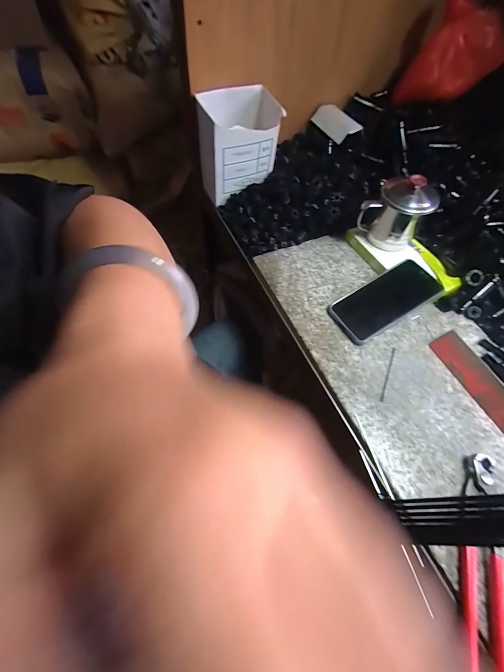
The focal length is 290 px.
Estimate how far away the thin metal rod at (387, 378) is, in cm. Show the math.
Edges: (394, 347), (380, 402)
Physical span parallel to the image plane ~ 7.6 cm
Span in pixels = sqrt((394 - 380)**2 + (402 - 347)**2) = 57 px
Depth = focal length * physical span / span in pixels = 290 * 7.6 / 57 = 38.7 cm
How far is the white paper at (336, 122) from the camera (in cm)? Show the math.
Edges: (319, 106), (354, 134)
Physical span parallel to the image plane ~ 8.3 cm
Span in pixels = sqrt((354 - 319)**2 + (134 - 106)**2) = 45 px
Depth = focal length * physical span / span in pixels = 290 * 8.3 / 45 = 53.5 cm
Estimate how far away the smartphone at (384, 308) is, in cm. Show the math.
Edges: (341, 330), (432, 276)
Physical span parallel to the image plane ~ 15.6 cm
Span in pixels = sqrt((432 - 341)**2 + (330 - 276)**2) = 106 px
Depth = focal length * physical span / span in pixels = 290 * 15.6 / 106 = 42.7 cm
